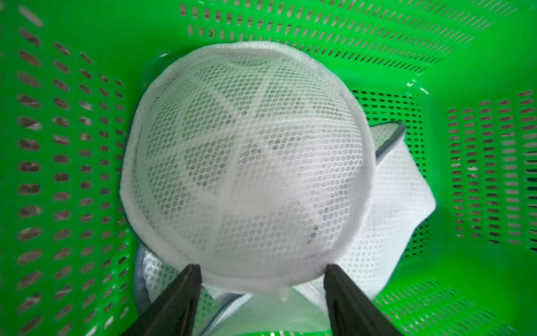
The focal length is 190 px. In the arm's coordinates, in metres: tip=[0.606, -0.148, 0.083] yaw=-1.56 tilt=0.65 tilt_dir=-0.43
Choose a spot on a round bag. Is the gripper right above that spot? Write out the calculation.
Round bag: at (247, 162)
Spot straight below the gripper: (262, 274)
Error right in the picture ≈ -0.009 m
Error up in the picture ≈ 0.052 m
Picture right, in the arm's axes = (cos(yaw), sin(yaw)) = (cos(-1.56), sin(-1.56)) = (0.011, -1.000)
Picture up, in the arm's axes = (-sin(yaw), cos(yaw)) = (1.000, 0.011)
Move = error right × picture right + error up × picture up = -0.009 × (0.011, -1.000) + 0.052 × (1.000, 0.011) = (0.052, 0.010) m
Target = tip + move = (0.606, -0.148) + (0.052, 0.010) = (0.658, -0.138) m
Distance to move = √(0.052² + 0.010²) = 0.053 m
Lined up (within 0.02 m)? 0.053 ≥ 0.02, so no
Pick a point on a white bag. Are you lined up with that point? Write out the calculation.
White bag: at (400, 203)
Spot straight below the gripper: (262, 274)
Error right in the picture ≈ 0.096 m
Error up in the picture ≈ 0.031 m
Picture right, in the arm's axes = (cos(yaw), sin(yaw)) = (cos(-1.56), sin(-1.56)) = (0.011, -1.000)
Picture up, in the arm's axes = (-sin(yaw), cos(yaw)) = (1.000, 0.011)
Move = error right × picture right + error up × picture up = 0.096 × (0.011, -1.000) + 0.031 × (1.000, 0.011) = (0.032, -0.096) m
Target = tip + move = (0.606, -0.148) + (0.032, -0.096) = (0.638, -0.244) m
Distance to move = √(0.032² + (-0.096)²) = 0.101 m
Lined up (within 0.02 m)? 0.101 ≥ 0.02, so no
